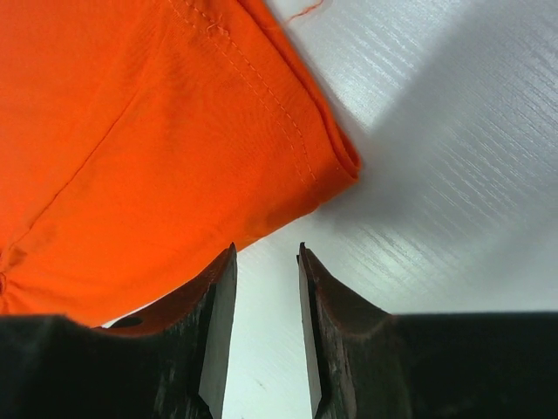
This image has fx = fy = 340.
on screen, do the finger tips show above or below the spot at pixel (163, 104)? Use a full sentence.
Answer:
In the camera image, the finger tips are below the spot at pixel (163, 104).
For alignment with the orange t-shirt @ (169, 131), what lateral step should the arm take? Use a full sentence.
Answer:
To line the gripper up with the orange t-shirt @ (169, 131), it needs to move 2.0 in left.
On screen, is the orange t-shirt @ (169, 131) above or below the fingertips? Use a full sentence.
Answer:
In the camera image, the orange t-shirt @ (169, 131) is above the fingertips.
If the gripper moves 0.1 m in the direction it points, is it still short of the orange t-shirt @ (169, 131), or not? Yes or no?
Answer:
No
